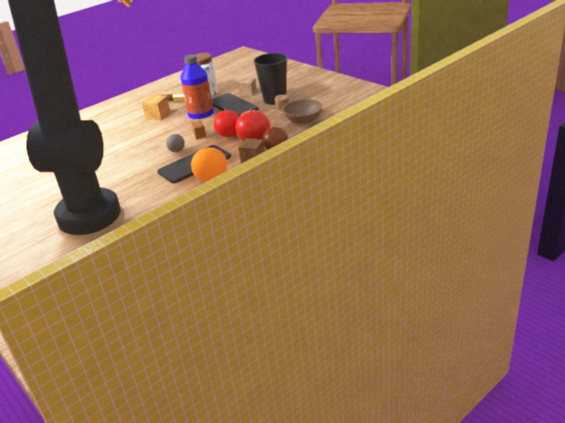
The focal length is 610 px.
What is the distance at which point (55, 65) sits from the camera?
1016 millimetres

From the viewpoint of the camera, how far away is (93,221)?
3.713 ft

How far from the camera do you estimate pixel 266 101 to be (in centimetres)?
155.7

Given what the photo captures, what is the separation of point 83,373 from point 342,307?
46.2 centimetres

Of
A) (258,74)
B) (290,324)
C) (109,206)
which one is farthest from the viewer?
(258,74)

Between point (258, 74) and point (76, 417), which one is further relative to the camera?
point (258, 74)

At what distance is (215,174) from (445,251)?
0.479 m

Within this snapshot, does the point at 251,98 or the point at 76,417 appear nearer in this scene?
the point at 76,417

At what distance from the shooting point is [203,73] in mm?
1480

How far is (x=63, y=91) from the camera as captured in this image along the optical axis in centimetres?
103.6

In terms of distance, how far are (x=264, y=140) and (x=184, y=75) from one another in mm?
313

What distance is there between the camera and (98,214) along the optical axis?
1.136 metres

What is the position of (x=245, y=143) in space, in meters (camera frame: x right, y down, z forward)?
(-0.079, -0.148, 1.303)

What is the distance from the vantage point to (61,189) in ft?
3.685

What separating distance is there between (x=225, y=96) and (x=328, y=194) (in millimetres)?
822

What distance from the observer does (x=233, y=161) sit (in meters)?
1.326

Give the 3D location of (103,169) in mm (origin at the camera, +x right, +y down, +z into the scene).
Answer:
(-404, -96, 1357)
